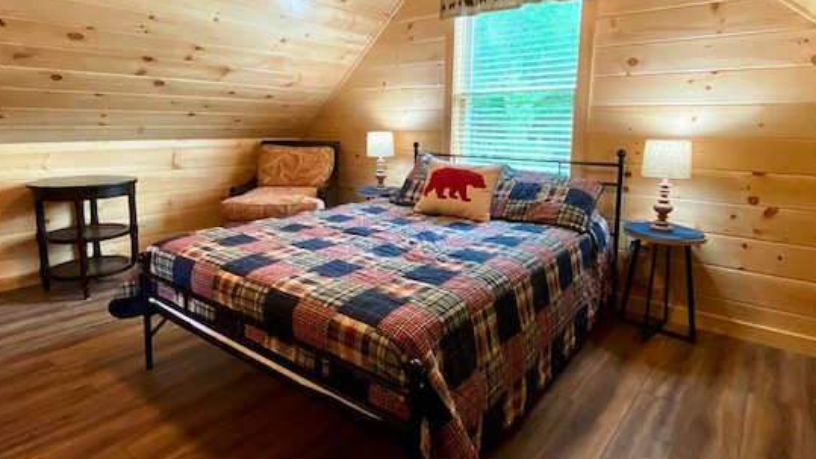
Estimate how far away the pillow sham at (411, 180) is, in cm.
319.5
